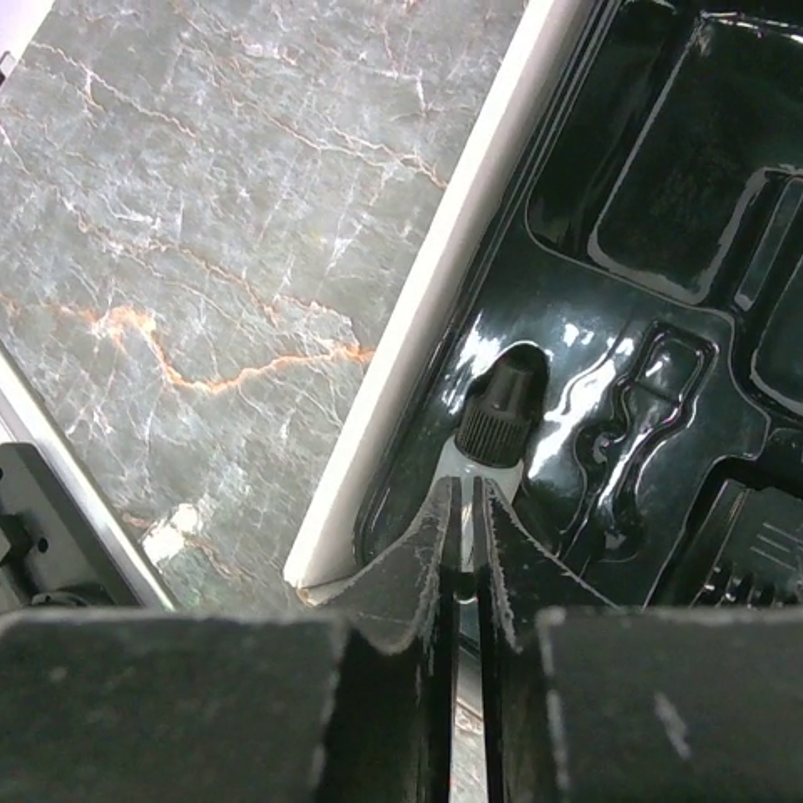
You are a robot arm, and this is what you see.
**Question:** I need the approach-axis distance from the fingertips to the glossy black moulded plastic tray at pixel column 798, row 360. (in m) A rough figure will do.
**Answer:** 0.02 metres

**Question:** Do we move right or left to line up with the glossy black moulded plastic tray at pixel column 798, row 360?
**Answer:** right

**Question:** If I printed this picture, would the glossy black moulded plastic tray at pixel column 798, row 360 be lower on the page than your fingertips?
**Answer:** nope

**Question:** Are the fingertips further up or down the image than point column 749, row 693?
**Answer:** up

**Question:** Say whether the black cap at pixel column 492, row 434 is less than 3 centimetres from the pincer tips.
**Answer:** yep

